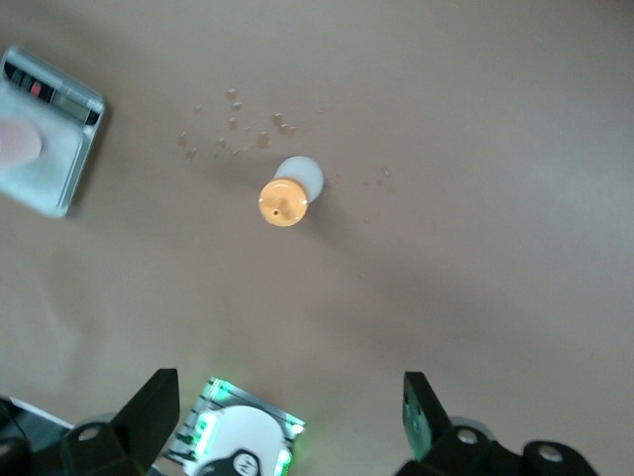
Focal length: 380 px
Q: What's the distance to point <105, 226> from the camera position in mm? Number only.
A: 616
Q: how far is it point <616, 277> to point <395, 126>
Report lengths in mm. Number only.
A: 417
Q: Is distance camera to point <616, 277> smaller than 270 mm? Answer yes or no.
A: No.
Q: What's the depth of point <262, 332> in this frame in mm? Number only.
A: 658
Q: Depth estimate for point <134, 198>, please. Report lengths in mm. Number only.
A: 598
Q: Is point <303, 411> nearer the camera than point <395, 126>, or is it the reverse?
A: point <395, 126>
